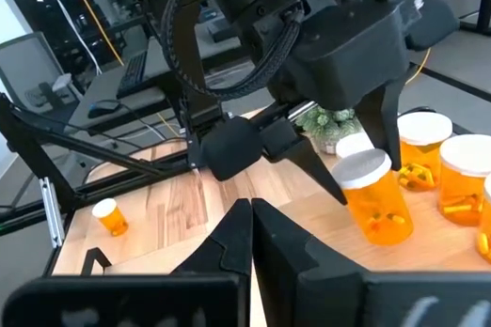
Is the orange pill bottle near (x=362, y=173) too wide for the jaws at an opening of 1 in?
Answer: yes
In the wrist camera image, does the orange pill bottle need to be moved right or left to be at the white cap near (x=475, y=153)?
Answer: right
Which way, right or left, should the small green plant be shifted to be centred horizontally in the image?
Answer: left
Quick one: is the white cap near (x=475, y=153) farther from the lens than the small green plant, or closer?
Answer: closer
